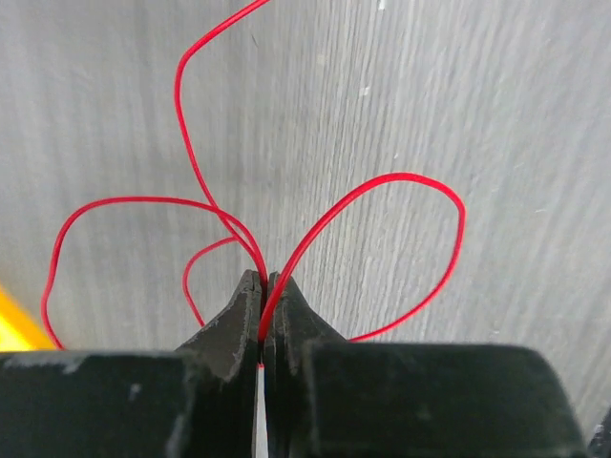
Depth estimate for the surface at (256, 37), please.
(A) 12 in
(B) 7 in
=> (B)
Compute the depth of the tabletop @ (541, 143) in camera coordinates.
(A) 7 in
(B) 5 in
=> (A)
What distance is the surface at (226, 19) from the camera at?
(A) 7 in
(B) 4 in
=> (A)
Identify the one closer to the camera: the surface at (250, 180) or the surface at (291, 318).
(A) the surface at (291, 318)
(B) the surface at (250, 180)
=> (A)
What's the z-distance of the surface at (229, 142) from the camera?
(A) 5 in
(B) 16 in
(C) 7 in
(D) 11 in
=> (C)
